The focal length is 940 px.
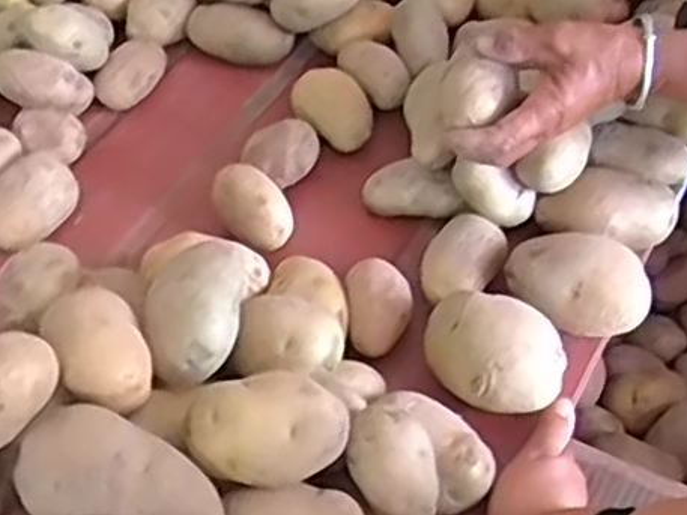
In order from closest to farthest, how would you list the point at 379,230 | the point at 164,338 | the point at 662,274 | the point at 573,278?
the point at 164,338 → the point at 573,278 → the point at 379,230 → the point at 662,274

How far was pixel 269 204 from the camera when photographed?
67.5cm

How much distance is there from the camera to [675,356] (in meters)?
0.94

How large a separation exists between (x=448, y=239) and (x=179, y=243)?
18.2cm

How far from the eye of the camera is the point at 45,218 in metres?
0.71

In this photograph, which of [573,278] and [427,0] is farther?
[427,0]

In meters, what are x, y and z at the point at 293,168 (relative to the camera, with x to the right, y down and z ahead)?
(-0.037, -0.067, 0.715)

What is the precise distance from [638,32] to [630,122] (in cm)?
13.6

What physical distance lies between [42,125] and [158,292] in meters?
0.24

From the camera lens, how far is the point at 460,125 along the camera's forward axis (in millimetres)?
599

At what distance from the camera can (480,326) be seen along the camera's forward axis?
580 millimetres

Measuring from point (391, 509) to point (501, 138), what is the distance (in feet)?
0.77

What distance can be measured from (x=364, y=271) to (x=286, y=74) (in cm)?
24.2

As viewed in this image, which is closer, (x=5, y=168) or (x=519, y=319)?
(x=519, y=319)

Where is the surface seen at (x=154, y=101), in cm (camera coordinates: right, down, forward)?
(-15.7, -13.0, 79.1)

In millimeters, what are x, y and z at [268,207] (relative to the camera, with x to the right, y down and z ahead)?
(-53, -36, 676)

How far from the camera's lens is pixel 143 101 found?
78.8 centimetres

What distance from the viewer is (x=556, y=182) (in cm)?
64.1

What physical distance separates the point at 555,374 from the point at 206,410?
21.6cm

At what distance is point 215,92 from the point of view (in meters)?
0.79

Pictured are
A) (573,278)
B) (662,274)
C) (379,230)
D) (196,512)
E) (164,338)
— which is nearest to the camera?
(196,512)

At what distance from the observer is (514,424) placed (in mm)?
587

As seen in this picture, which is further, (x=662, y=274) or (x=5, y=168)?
(x=662, y=274)
